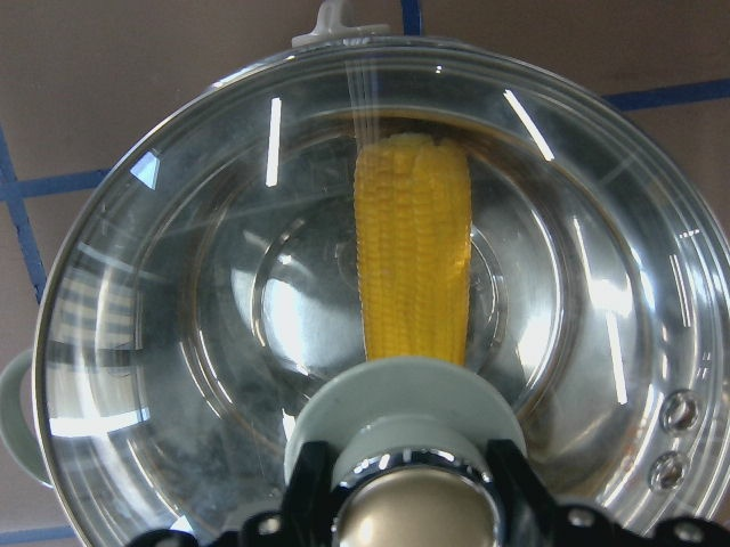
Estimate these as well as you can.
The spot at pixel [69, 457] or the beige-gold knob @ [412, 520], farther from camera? The spot at pixel [69, 457].
